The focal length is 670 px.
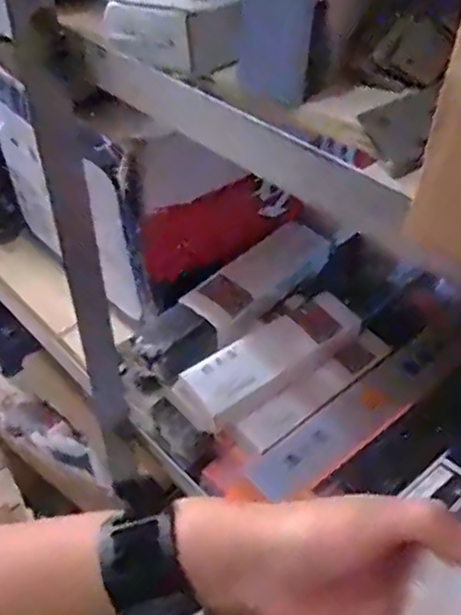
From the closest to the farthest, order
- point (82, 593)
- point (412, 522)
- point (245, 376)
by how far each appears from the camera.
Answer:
point (412, 522) → point (82, 593) → point (245, 376)

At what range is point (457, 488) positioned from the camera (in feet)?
1.226

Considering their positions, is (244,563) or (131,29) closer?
(244,563)

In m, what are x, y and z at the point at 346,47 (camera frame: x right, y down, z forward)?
(0.050, -0.113, 0.288)

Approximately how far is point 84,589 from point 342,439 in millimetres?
203

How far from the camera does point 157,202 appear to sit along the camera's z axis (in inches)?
20.54

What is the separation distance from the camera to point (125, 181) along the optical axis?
48.9cm

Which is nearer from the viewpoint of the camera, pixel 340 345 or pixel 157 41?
pixel 157 41

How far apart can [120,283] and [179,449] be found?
0.507ft

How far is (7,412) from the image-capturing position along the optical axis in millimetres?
882

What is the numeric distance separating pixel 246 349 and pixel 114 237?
0.154m

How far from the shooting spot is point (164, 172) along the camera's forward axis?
0.502 m

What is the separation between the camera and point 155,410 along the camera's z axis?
54.4 centimetres

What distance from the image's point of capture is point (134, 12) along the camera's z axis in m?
0.327

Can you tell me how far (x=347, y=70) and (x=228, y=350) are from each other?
0.260 metres

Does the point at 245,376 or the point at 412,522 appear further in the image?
the point at 245,376

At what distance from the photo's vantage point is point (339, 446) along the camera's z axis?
0.467 m

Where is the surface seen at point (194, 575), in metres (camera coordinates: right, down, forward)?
(-0.016, 0.118, 0.303)

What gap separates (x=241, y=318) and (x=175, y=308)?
2.17 inches

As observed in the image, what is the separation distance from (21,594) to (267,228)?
1.208 ft

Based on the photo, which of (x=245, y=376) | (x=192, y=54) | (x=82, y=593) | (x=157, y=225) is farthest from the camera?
(x=157, y=225)

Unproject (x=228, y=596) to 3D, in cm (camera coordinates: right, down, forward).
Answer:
(-0.1, 12.6, 30.3)

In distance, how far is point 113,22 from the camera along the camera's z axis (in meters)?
0.340
